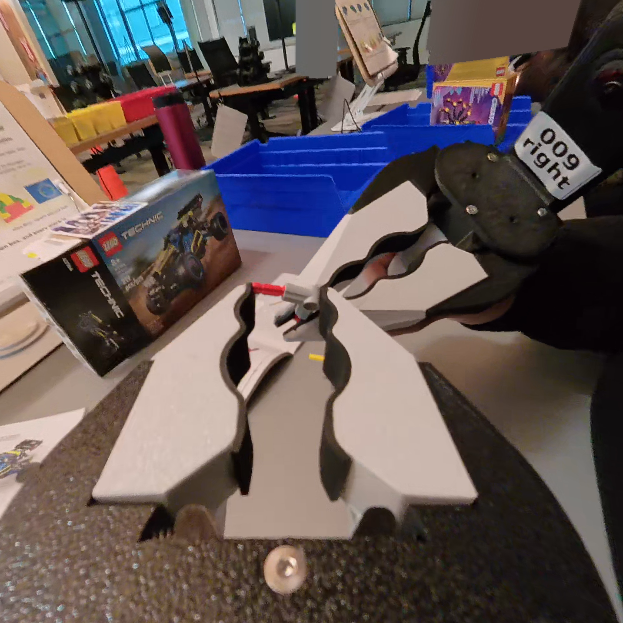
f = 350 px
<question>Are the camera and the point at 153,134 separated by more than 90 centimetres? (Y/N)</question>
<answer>Y</answer>
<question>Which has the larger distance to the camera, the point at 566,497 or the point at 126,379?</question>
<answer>point at 566,497</answer>
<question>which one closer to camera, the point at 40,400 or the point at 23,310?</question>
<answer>point at 40,400</answer>
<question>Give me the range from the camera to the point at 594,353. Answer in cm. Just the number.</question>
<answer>32.5</answer>
